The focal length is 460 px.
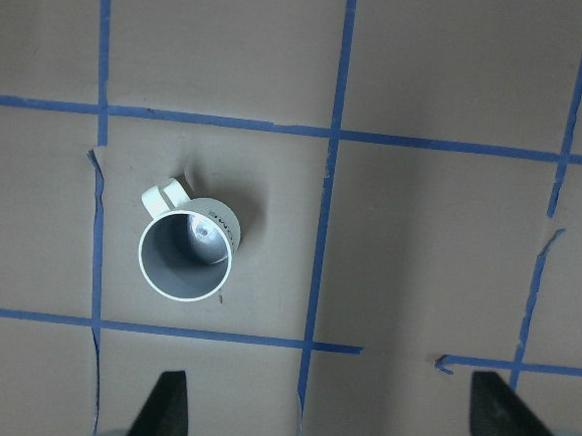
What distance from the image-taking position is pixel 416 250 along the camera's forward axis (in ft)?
1.664

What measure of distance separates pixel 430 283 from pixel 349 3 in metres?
0.306

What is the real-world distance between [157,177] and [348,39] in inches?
9.56

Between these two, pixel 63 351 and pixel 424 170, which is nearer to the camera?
pixel 424 170

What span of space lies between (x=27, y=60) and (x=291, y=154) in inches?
11.17

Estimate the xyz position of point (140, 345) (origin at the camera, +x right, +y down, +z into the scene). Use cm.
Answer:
(-17.2, 14.5, 53.3)

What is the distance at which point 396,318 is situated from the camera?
523mm

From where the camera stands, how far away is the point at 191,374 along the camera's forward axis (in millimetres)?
540

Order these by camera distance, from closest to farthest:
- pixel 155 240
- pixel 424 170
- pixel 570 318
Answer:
pixel 155 240 → pixel 424 170 → pixel 570 318

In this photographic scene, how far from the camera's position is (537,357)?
20.92 inches

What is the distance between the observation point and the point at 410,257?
20.03 inches

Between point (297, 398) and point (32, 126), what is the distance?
417 millimetres

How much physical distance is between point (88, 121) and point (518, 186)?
0.455 metres

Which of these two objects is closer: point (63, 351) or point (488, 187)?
point (488, 187)

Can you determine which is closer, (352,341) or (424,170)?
(424,170)

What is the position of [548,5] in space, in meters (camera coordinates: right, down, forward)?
(0.254, -0.210, 0.454)

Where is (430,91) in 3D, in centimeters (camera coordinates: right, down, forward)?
(14.2, -12.9, 47.2)

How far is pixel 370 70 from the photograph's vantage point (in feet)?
1.537

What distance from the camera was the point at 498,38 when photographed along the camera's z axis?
46.1cm

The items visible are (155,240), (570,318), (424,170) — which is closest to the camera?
(155,240)

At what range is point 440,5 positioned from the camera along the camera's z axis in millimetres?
455

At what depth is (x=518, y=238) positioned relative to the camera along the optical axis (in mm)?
503

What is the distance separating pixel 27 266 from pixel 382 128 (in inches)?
16.32
